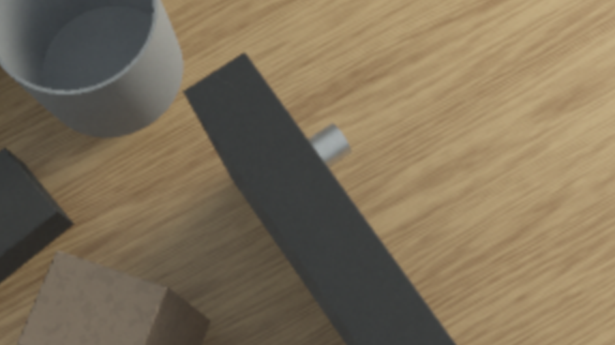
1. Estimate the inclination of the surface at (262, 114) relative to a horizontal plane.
0°
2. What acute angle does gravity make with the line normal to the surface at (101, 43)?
0°
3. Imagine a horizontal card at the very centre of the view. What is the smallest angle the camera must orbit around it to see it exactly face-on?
17°
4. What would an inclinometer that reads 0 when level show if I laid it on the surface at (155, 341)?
89°
